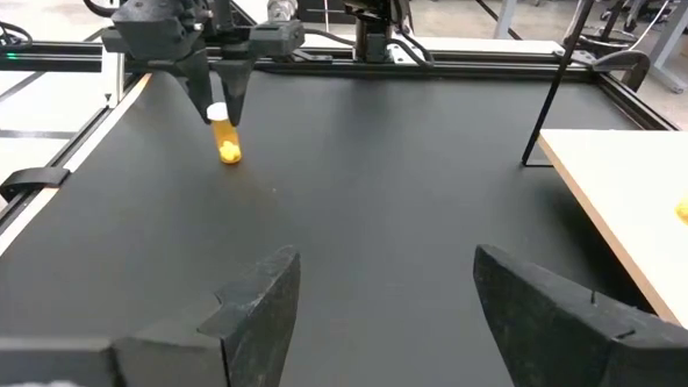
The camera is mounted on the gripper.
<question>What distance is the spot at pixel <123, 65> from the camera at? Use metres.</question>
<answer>0.528 metres.</answer>
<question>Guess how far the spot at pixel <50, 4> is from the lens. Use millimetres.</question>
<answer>3291 millimetres.</answer>
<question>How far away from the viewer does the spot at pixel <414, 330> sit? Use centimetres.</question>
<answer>27.6 centimetres.</answer>
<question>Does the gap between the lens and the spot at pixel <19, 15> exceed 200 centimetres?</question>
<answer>Yes.</answer>
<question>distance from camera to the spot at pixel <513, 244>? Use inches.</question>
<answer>13.4 inches.</answer>
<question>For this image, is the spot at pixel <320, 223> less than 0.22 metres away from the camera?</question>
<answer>No.</answer>
